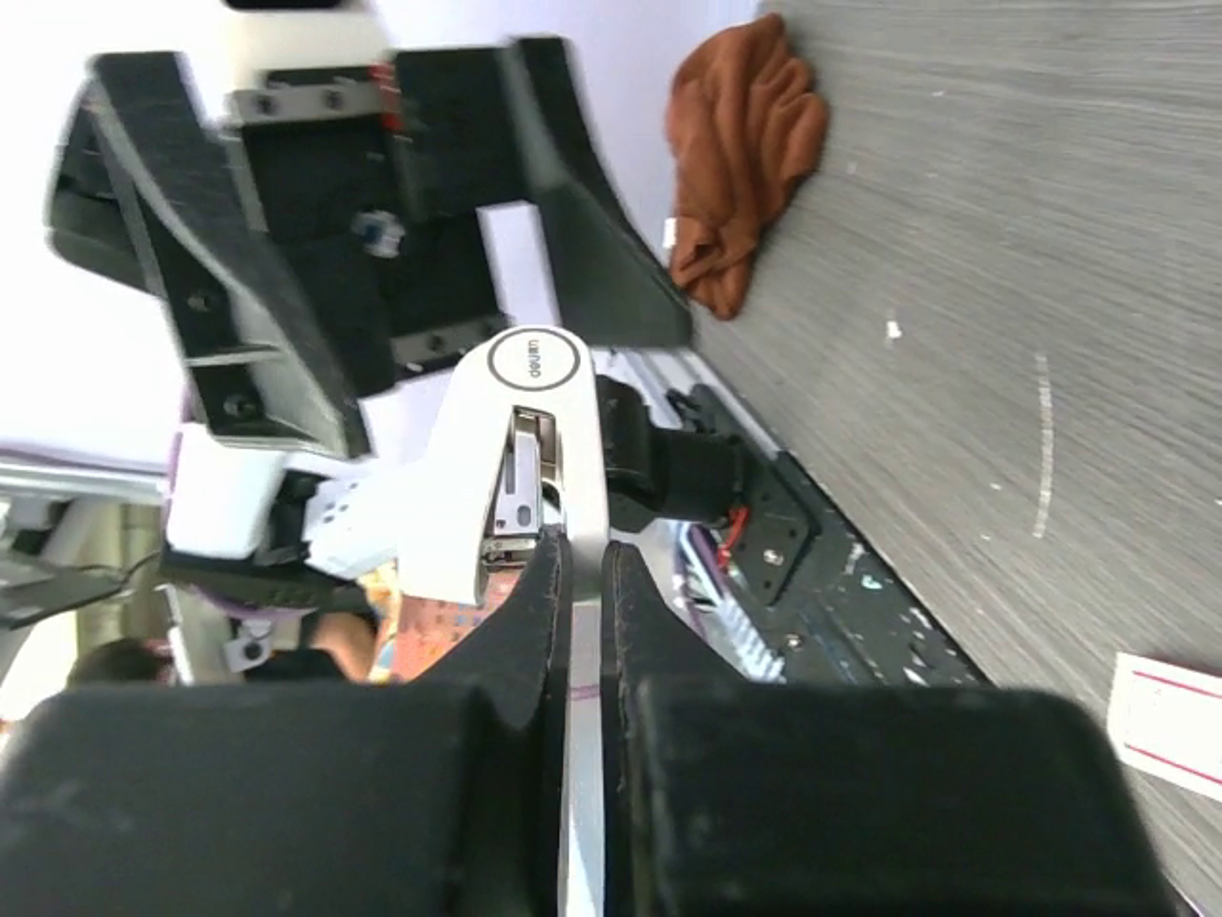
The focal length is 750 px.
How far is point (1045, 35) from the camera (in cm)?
33.7
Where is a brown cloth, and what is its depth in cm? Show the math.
Location: (745, 115)
Endpoints: (677, 169), (817, 165)
Size in the image = √((817 − 677)² + (169 − 165)²) = 140 px
Actual size ≈ 9.5 cm
Depth = focal length × actual size ÷ size in the image = 750 × 9.5 ÷ 140 = 50.9 cm
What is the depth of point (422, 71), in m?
0.23
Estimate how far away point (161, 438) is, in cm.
70.7
